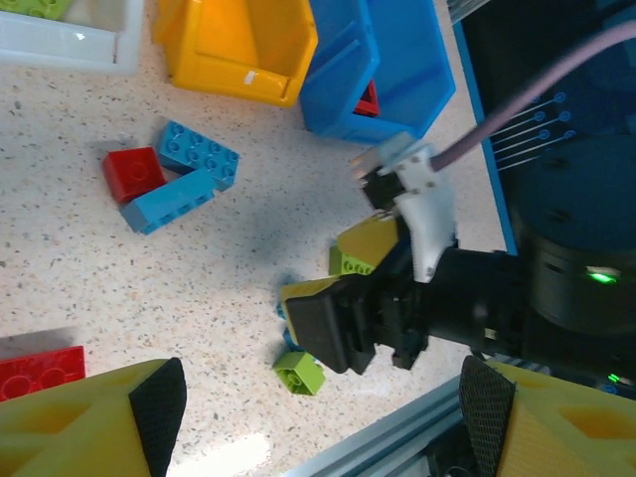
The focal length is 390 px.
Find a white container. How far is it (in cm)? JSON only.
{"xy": [97, 37], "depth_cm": 24.9}
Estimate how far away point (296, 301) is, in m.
0.234
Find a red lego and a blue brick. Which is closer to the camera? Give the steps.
Red lego: pixel (133, 173), depth ~ 26.9 cm
Blue brick: pixel (186, 151), depth ~ 30.2 cm
Compare the depths: 26.9 < 30.2
Answer: red lego
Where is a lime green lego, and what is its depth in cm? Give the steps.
Location: (296, 370)
Edge pixels: (283, 356), (317, 390)
Size in pixels = sqrt((317 - 283)**2 + (390 - 356)**2) = 48 px
Physical size ~ 4.0 cm
Distance from the camera = focal length * physical size / size in pixels = 390 * 4.0 / 48 = 32.5 cm
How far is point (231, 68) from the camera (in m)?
0.320
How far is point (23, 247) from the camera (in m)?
0.237
